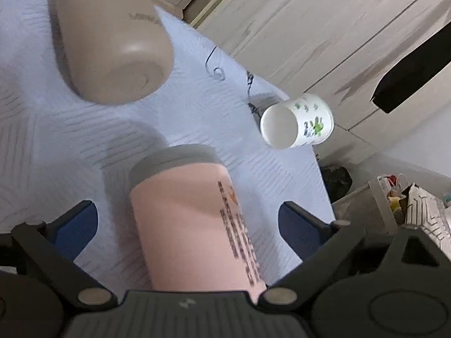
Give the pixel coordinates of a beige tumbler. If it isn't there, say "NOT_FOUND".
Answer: (109, 30)
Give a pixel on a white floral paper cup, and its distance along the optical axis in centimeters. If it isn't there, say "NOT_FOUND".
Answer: (298, 122), 34 cm
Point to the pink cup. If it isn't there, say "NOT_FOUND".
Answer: (194, 225)
